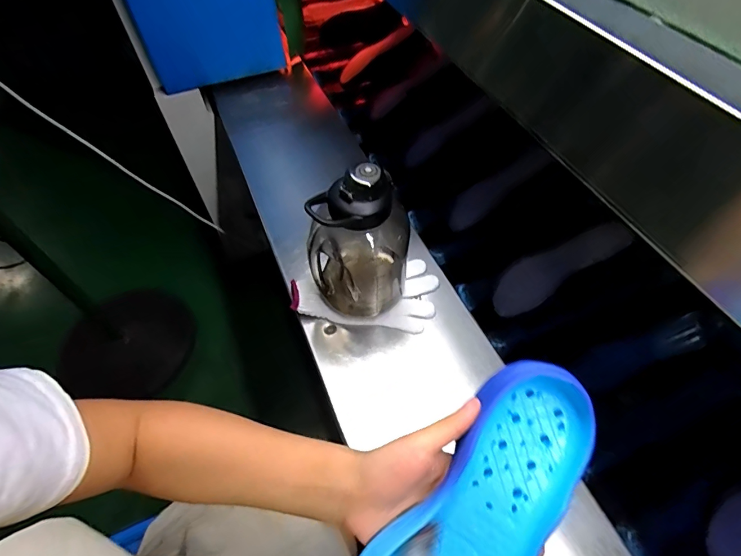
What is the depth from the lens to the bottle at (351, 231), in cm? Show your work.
Edge pixels: (359, 163), (359, 317)
Real size across the line of sight ~ 20.7 cm
Size in the image = 317 - 163 = 154 px
Focal length ~ 430 px
Distance from the camera = focal length * real size / size in the image = 430 * 20.7 / 154 = 57.8 cm
